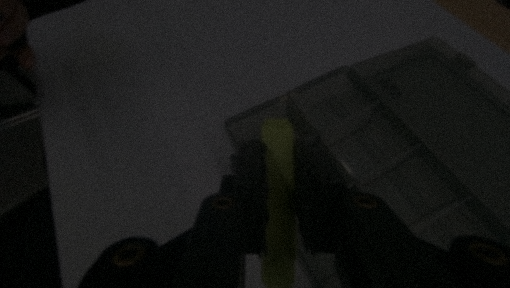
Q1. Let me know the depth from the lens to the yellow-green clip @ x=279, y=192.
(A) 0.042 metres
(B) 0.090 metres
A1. (B)

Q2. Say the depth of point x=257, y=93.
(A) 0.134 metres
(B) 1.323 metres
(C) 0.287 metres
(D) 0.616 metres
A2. (C)

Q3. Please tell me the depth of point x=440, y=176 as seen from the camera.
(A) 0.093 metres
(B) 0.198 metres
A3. (B)

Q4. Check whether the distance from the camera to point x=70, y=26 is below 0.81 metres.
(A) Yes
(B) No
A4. (A)

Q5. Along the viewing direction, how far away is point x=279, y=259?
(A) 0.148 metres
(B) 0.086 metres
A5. (B)

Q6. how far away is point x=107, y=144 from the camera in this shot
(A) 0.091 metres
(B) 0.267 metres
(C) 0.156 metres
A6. (B)

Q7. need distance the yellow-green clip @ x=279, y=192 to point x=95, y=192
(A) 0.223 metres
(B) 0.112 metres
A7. (A)

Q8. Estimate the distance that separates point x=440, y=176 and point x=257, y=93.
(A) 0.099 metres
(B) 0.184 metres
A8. (B)

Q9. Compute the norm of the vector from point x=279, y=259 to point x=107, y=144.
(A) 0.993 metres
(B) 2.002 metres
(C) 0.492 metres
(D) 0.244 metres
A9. (D)

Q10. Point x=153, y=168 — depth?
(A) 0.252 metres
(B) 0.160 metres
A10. (A)

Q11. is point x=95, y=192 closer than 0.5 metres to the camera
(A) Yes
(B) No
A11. (A)

